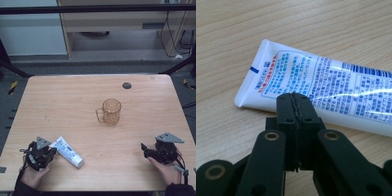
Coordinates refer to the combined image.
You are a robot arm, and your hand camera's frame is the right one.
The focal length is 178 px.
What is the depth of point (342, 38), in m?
0.162
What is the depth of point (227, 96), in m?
0.137
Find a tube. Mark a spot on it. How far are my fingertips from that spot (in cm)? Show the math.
Where the fingertips would meet: pixel (288, 109), depth ≈ 11.4 cm
Tube: pixel (353, 94), depth ≈ 11.9 cm
Ahead = object depth − fingertip depth = 11.9 − 11.4 = 0.5 cm
Right of the fingertips ≈ 4.4 cm
Down from the fingertips ≈ -1.0 cm
Straight-line distance = √(ahead² + right² + down²) = √(0.5² + 4.4² + (-1.0)²) = 4.5 cm
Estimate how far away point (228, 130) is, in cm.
12.6
